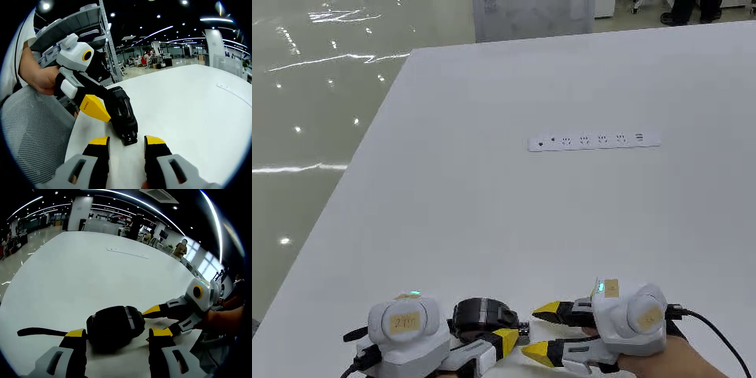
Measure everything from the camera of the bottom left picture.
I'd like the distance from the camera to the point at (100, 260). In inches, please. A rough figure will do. 13
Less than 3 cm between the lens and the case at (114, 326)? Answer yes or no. no
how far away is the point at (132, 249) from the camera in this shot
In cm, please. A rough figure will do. 60
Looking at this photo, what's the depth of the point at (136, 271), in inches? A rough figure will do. 14
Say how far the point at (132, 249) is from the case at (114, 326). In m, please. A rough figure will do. 0.63
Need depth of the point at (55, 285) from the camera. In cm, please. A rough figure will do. 17
